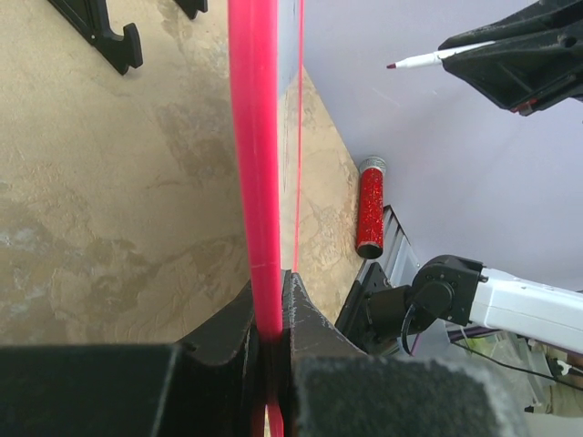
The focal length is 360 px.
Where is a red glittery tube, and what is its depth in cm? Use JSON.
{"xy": [369, 234], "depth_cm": 54.1}
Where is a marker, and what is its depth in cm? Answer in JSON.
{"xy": [434, 58], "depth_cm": 26.7}
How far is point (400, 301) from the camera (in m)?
0.440
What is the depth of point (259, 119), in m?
0.060
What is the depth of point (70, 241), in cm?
21.6
